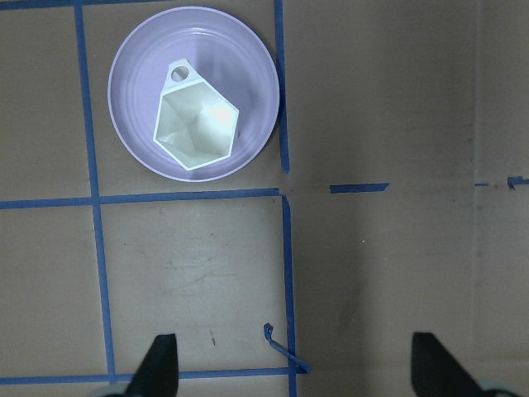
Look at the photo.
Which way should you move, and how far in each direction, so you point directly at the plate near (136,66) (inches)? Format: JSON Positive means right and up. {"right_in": -7, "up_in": 7}
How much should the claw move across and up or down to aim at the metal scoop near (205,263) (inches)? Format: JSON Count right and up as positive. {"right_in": null, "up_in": null}
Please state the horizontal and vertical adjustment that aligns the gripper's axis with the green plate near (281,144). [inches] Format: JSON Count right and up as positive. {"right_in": null, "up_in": null}
